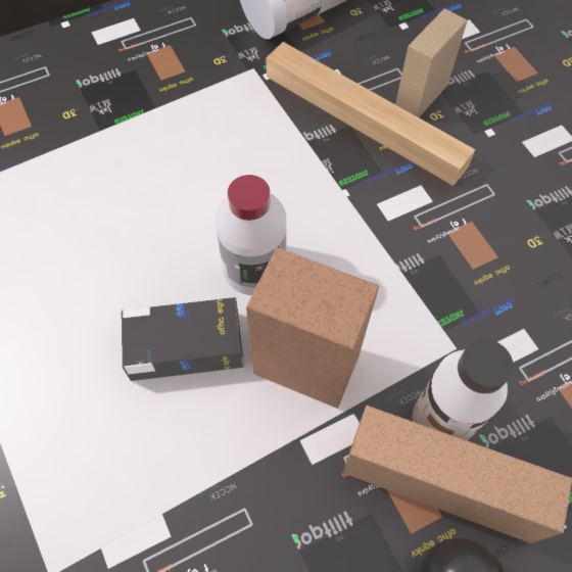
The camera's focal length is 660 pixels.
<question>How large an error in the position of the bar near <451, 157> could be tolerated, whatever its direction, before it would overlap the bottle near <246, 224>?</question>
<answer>14.8 cm</answer>
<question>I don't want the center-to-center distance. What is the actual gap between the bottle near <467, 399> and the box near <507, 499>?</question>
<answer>0.6 cm</answer>
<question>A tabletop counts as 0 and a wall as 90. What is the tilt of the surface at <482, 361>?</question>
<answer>0°</answer>
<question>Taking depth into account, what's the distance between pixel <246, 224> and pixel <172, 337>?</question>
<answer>10.4 cm</answer>
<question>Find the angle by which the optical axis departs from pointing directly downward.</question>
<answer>27°</answer>
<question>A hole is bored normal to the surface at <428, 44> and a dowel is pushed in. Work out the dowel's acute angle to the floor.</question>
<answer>90°</answer>
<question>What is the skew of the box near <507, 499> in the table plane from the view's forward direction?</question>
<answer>70°</answer>
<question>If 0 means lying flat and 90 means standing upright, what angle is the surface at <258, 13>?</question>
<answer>90°</answer>
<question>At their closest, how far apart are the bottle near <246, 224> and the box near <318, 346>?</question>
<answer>2.9 cm</answer>
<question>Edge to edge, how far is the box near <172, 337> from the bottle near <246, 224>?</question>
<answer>1.8 cm</answer>
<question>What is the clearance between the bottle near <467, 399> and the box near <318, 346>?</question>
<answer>5.3 cm</answer>
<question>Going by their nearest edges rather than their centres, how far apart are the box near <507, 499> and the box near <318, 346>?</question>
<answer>2.1 cm</answer>
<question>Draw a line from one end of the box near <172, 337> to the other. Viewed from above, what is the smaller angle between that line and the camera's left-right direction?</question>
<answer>7°</answer>
